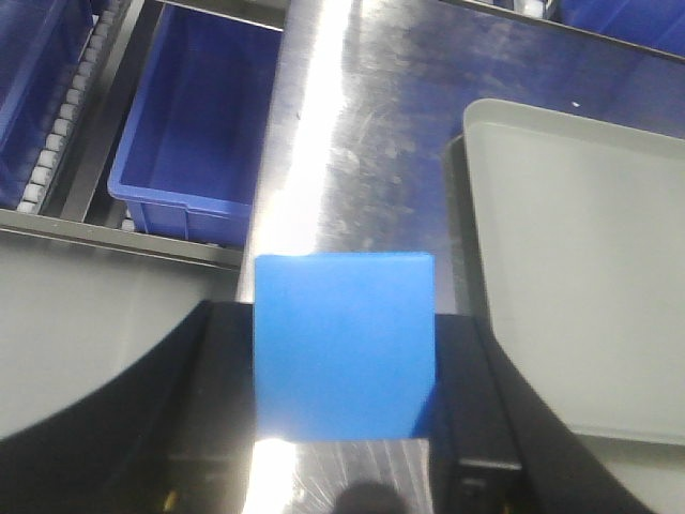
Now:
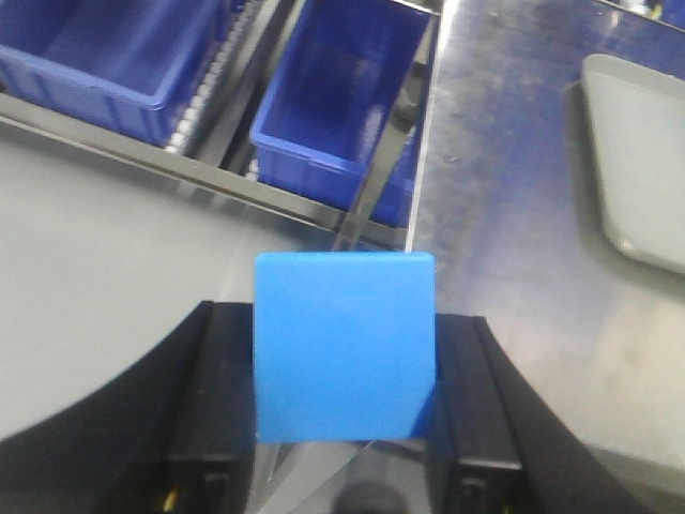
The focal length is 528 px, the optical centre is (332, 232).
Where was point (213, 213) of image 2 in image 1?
[100, 263]
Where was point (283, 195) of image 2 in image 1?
[169, 242]
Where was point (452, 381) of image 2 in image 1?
on the gripper
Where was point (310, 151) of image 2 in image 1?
[185, 199]
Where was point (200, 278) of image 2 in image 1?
[92, 346]
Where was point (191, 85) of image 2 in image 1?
[41, 122]
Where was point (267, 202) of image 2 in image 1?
[153, 251]
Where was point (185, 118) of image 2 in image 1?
[42, 161]
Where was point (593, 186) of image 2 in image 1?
[489, 310]
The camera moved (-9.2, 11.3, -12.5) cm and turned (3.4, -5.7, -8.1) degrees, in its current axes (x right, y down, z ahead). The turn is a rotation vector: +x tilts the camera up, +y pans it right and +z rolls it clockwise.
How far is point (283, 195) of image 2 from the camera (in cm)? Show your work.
Match in image 1: (169, 242)
Lens distortion: small
Corrected for the turn = (169, 242) rotated by (-3.4, 5.7, 8.1) degrees = (223, 254)
Disparity in x = 223 − 283 = -60 px
Pixels from centre = 223 − 332 = -109 px
Depth = (focal length × move right − pixels from centre × move ahead) ÷ disparity = (528 × (-9.2) − (-109) × (-12.5)) ÷ (-60) = (-4857.6 − 1362.5) ÷ (-60) = -6220.1 ÷ (-60) = 103.7 cm
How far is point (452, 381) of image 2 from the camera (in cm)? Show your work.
Match in image 1: it moves with the camera, so can't triangulate
Depth ≈ 9.4 cm
